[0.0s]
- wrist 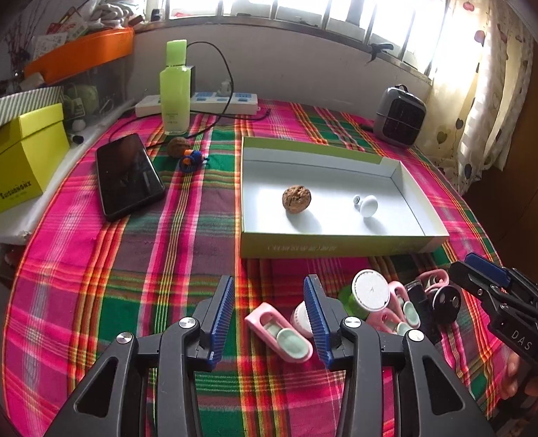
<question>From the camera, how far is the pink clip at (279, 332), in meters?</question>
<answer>Approximately 0.125 m</answer>
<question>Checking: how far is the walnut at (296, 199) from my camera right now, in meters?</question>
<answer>Approximately 0.207 m</answer>
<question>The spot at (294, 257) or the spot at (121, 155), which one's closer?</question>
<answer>The spot at (294, 257)</answer>
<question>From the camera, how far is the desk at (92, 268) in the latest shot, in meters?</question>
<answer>Approximately 0.145 m</answer>
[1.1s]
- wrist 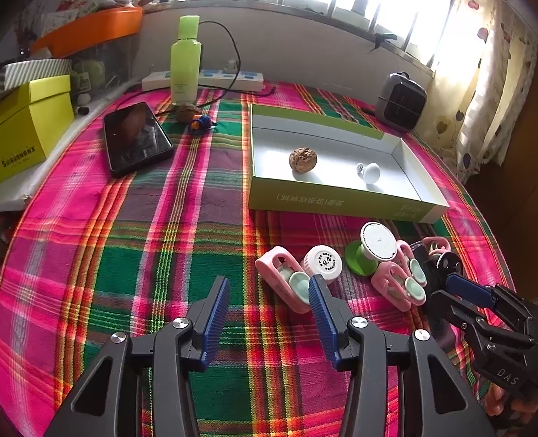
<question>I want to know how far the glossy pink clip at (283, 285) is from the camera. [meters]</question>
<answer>Approximately 0.125 m</answer>
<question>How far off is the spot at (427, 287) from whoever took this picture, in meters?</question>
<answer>Approximately 0.144 m</answer>
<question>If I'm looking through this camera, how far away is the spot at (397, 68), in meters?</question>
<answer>Approximately 0.492 m</answer>
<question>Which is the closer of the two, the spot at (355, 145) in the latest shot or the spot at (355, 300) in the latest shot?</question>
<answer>The spot at (355, 300) in the latest shot</answer>
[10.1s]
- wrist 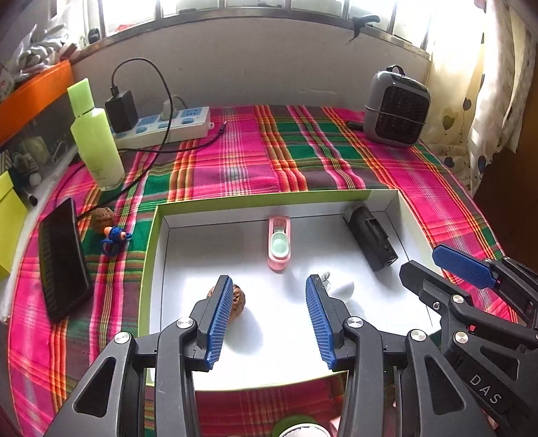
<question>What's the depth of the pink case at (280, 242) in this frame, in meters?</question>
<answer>Approximately 0.171 m</answer>
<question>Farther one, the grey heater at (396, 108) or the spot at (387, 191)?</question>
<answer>The grey heater at (396, 108)</answer>
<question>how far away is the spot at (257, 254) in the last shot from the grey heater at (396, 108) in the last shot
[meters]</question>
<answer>Approximately 0.316 m</answer>
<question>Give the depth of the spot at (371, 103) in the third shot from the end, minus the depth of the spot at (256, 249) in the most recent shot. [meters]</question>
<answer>0.382 m</answer>
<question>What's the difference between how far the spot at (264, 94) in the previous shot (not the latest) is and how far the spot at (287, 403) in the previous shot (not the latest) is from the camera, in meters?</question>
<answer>Approximately 0.277 m</answer>
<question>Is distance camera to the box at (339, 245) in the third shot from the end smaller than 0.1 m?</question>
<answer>No</answer>
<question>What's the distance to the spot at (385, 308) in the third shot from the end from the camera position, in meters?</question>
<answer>Approximately 0.143 m</answer>
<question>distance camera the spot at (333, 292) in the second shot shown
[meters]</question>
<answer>Approximately 0.149 m</answer>
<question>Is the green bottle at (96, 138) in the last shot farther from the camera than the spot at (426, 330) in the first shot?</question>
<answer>Yes</answer>
